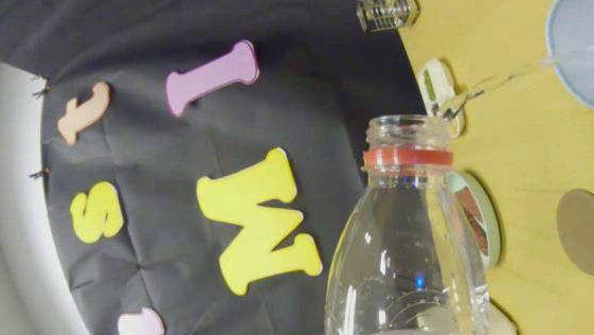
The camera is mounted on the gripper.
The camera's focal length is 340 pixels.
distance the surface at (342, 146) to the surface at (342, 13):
44.7 centimetres.
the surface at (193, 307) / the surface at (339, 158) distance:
60.6 centimetres.
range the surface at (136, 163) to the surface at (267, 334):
65.0 centimetres.
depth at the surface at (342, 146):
83.4 centimetres.
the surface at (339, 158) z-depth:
83.2 centimetres.
